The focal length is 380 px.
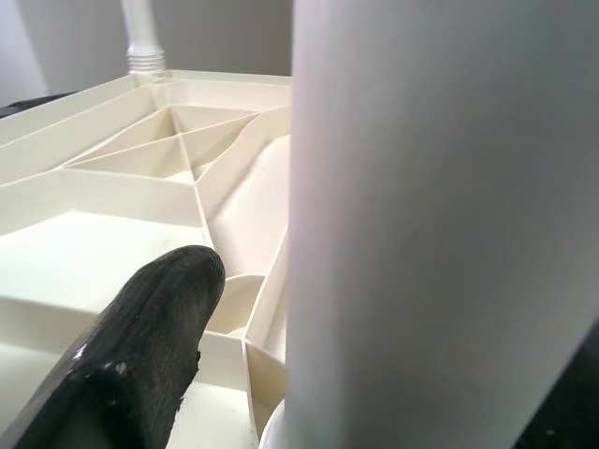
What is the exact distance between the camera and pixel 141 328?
2.43 inches

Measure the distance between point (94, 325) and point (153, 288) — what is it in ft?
0.037

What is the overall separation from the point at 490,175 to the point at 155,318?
0.058m

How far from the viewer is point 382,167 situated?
0.169 ft

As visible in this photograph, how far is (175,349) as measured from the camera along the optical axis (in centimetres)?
6.9

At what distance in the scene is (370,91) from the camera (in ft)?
0.164

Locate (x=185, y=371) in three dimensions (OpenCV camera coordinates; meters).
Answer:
(-0.022, 0.030, 0.074)

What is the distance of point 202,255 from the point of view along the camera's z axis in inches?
3.44

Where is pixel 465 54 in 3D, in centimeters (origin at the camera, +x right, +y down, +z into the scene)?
(2.1, -2.1, 4.7)

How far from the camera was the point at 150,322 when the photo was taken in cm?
6.4

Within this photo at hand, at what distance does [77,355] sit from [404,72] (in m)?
0.064

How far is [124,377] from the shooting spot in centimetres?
5.7

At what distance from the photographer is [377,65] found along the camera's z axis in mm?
49

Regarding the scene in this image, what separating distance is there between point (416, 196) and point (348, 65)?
20 mm

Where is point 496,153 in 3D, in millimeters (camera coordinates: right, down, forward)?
(26, -9, 50)

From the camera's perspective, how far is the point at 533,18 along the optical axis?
0.143 ft
